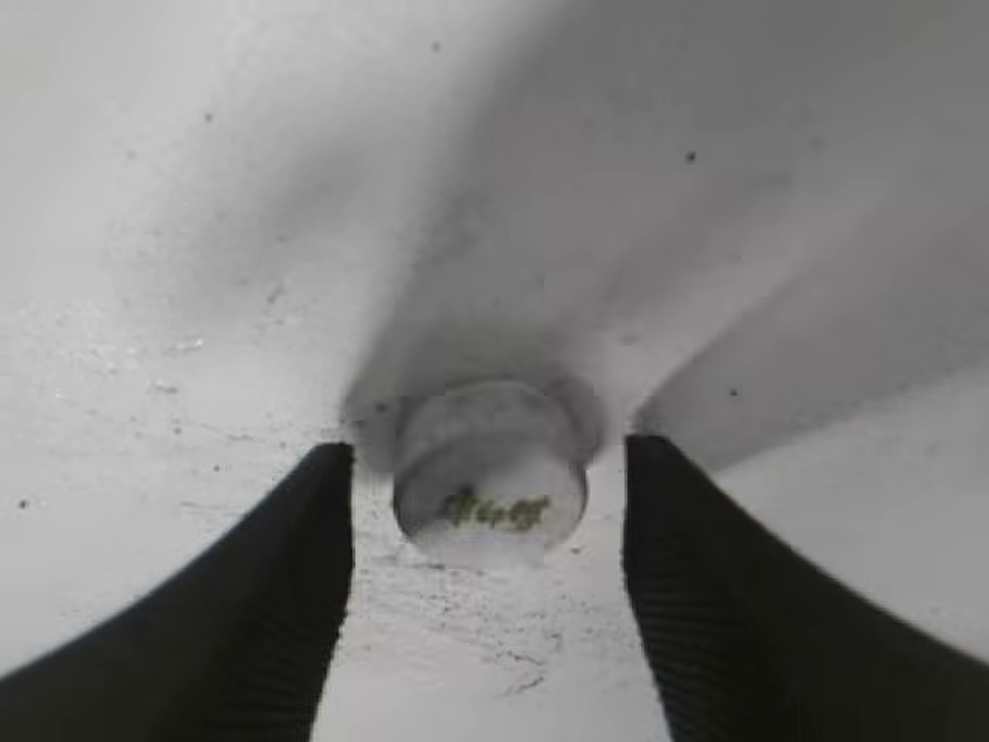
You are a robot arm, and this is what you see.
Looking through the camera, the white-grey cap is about 0.103 metres away.
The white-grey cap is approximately 0.028 metres in width.
